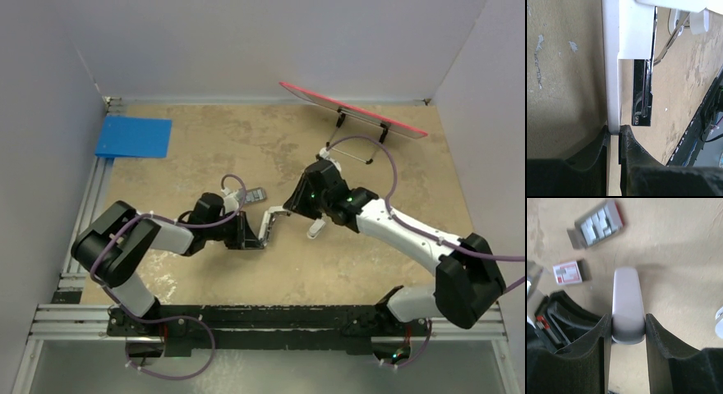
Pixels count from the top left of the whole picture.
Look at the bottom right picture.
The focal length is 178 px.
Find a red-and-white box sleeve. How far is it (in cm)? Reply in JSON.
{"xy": [569, 272], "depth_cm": 30.5}
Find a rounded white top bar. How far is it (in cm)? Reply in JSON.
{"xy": [628, 304], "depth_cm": 14.8}
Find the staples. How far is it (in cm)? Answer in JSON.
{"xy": [595, 223], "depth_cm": 25.7}
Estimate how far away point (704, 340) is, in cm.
23.4
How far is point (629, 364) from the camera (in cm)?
32.0
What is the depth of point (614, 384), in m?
0.360
